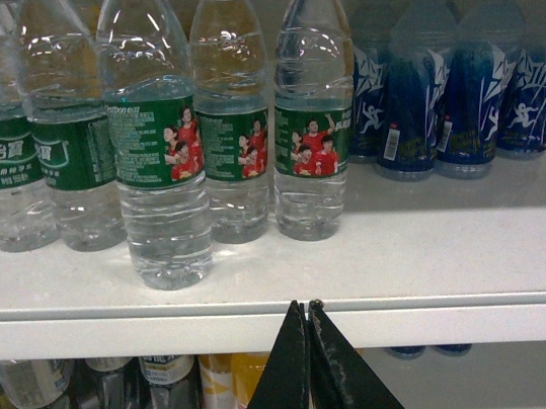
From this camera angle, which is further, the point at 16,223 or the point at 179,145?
the point at 16,223

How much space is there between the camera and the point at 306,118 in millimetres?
313

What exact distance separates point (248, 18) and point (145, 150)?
0.128 meters

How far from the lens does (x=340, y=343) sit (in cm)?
8.0

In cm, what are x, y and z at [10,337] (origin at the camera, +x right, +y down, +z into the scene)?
(-18.4, 9.4, 27.5)

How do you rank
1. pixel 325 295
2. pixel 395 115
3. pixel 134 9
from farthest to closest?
pixel 395 115
pixel 325 295
pixel 134 9

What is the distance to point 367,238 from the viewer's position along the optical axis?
369 millimetres

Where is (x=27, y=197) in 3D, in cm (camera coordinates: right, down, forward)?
(-20.4, -0.5, 33.2)

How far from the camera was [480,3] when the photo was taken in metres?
0.432

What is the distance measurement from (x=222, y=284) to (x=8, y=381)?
0.914ft

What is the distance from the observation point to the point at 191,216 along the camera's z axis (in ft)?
0.919

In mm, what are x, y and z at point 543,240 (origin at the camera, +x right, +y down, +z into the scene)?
(244, 33, 367)

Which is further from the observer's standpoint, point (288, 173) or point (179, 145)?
point (288, 173)

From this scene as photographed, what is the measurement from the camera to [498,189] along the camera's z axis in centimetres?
46.3

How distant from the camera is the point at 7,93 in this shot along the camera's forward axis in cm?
29.9

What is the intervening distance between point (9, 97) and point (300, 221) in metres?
0.248

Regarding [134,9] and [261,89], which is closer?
[134,9]

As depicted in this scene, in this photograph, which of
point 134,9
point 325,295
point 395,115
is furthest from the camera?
point 395,115

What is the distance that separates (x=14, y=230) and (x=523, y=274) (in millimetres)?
419

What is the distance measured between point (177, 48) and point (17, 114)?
15.5cm

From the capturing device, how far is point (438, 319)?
11.49 inches

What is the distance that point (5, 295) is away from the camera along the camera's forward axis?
294 millimetres

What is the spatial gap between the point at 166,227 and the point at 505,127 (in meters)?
0.473
